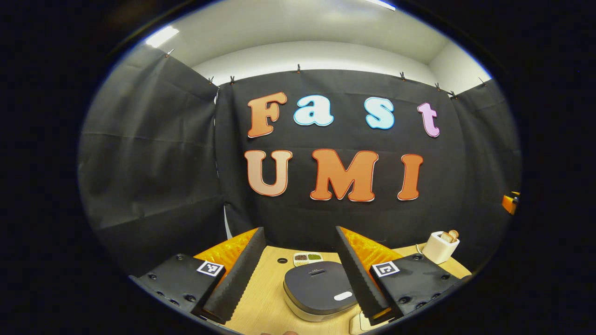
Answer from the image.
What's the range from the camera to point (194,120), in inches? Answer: 28.7 in
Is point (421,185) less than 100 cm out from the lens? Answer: Yes
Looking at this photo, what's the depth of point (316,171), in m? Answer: 0.796 m
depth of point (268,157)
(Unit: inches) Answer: 34.3 in
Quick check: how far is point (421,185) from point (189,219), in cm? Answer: 134.9 cm
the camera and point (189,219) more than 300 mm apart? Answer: Yes
